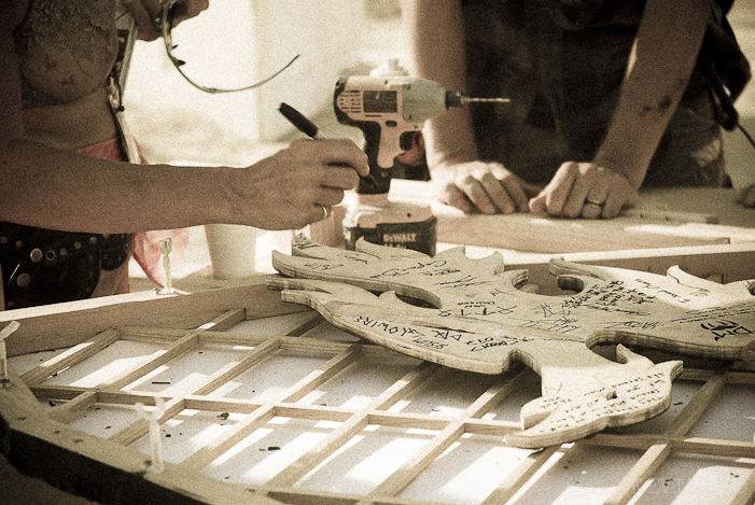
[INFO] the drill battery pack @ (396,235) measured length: 0.11 meters
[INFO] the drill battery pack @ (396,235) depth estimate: 1.50 meters
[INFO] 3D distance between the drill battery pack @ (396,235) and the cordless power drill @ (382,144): 0.13 meters
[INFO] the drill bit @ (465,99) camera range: 1.50 meters
